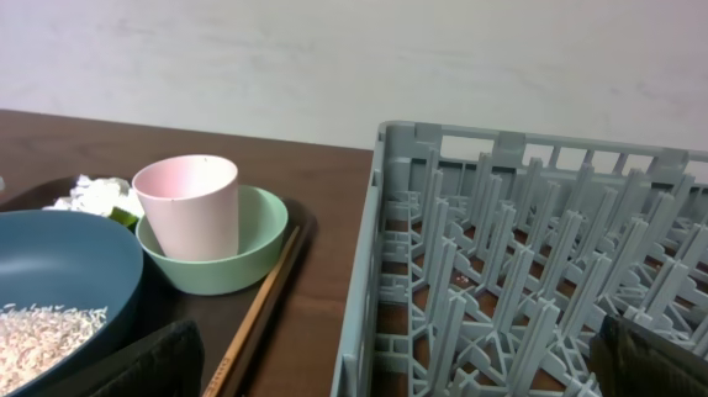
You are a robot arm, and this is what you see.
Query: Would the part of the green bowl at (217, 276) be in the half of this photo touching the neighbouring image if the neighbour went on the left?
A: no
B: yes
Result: B
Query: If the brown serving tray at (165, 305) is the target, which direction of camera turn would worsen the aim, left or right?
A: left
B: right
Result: B
